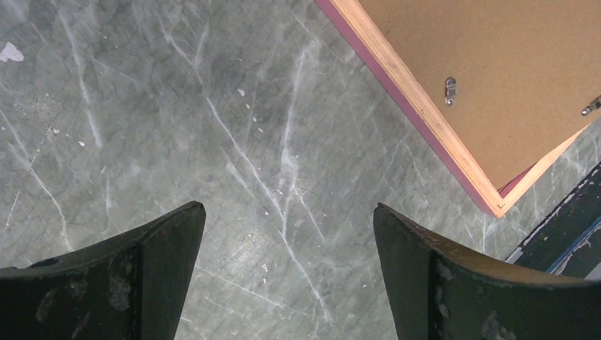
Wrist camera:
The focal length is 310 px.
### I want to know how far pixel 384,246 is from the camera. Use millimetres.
Around 129 millimetres.

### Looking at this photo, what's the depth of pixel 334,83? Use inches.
9.2 inches or so.

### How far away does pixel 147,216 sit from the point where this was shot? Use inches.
Somewhere near 8.8 inches.

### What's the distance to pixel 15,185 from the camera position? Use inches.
About 7.8 inches.

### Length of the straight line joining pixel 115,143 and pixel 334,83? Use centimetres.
Looks like 16.2 centimetres.

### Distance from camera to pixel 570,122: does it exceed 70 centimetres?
no

